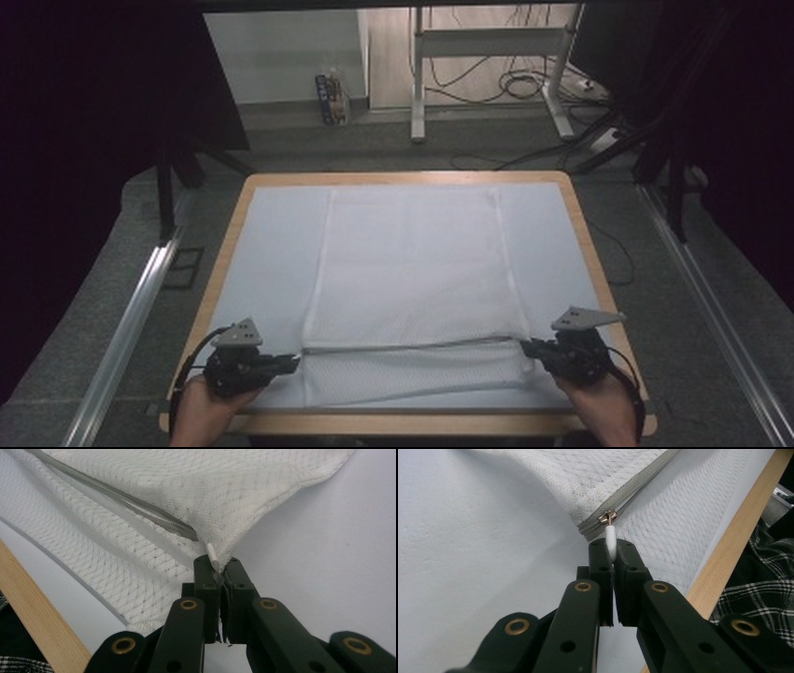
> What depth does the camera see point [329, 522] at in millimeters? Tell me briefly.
Looks like 178 millimetres.
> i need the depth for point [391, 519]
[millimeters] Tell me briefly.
173 millimetres.
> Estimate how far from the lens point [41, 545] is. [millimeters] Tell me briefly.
Somewhere near 195 millimetres.
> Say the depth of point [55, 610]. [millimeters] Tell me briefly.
The depth is 175 millimetres.
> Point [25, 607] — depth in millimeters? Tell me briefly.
Roughly 182 millimetres from the viewpoint.
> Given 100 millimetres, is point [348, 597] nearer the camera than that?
nope
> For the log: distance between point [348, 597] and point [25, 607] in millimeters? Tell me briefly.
Roughly 270 millimetres in a straight line.
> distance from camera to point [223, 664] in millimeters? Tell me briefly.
Looks like 142 millimetres.
